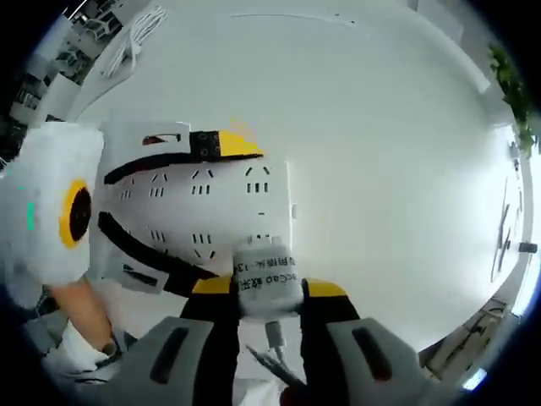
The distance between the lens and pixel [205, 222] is 12.9 cm.
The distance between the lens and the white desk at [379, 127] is 15.7 cm.
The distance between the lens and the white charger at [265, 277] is 9.2 cm.
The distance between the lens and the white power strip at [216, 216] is 12.9 cm.
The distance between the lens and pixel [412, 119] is 15.6 cm.
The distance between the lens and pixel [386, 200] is 15.3 cm.
